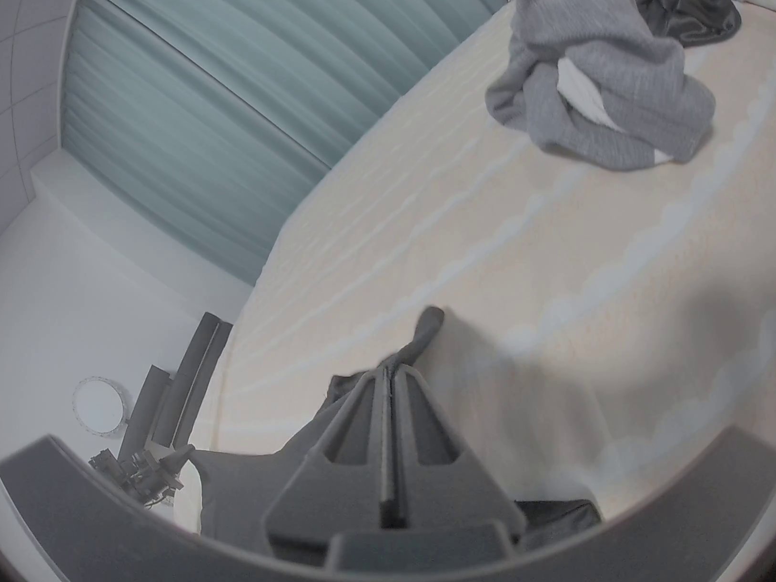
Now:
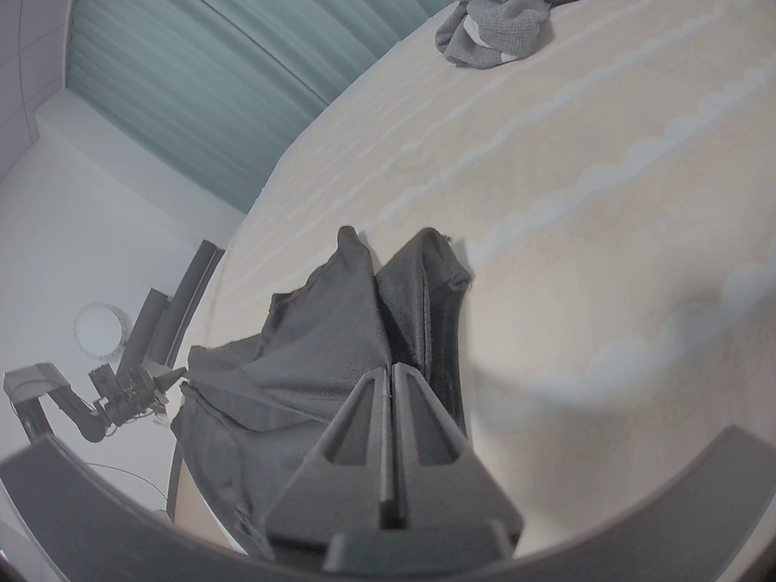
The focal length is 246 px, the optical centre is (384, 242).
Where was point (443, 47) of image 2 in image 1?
[501, 113]
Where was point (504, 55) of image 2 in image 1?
[659, 154]
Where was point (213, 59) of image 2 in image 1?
[207, 125]
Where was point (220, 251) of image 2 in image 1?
[225, 324]
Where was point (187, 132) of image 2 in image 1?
[186, 200]
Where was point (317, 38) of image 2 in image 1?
[313, 100]
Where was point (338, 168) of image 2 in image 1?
[367, 307]
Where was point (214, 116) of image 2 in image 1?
[211, 184]
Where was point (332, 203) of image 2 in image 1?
hidden
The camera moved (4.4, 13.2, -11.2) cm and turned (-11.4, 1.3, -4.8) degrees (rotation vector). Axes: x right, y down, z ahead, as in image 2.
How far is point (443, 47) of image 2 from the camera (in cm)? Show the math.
Same point in image 1: (501, 113)
Lens distortion: too large to triangulate
Depth by eye: about 31.8 cm
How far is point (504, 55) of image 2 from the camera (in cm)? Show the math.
Same point in image 1: (659, 154)
Lens distortion: too large to triangulate
Depth by eye: about 19.7 cm
